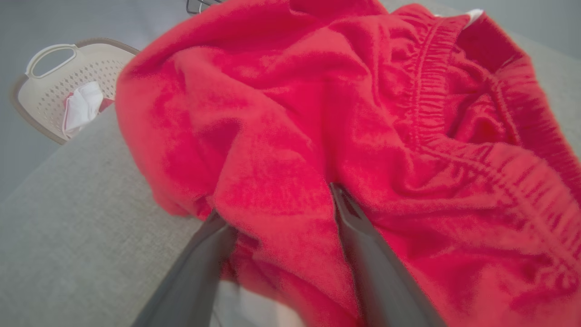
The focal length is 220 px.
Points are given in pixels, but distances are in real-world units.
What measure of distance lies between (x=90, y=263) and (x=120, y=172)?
4.4 cm

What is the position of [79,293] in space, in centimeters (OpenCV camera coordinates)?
(-8.9, 5.7, 9.0)

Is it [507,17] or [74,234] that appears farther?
[507,17]

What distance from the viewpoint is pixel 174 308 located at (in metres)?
0.055

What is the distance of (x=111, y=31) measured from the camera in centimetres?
91.4

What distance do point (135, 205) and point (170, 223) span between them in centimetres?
2.1

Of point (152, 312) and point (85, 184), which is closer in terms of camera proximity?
point (152, 312)

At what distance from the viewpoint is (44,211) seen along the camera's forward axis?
0.108 meters

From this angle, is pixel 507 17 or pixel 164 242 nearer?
pixel 164 242

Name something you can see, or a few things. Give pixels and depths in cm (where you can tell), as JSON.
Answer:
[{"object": "beige laundry basket", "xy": [50, 86], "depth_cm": 45.9}, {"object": "garment", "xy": [318, 114]}]

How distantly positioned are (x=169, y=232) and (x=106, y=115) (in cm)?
9.5

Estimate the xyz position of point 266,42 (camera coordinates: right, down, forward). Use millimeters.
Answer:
(-13, -65, 126)

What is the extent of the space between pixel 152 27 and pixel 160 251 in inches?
46.35

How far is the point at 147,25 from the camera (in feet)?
3.131

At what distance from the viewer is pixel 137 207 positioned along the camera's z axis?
0.107 meters

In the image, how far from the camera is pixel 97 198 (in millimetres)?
110

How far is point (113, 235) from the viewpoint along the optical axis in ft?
0.331

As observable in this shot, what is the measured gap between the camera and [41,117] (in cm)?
42.2
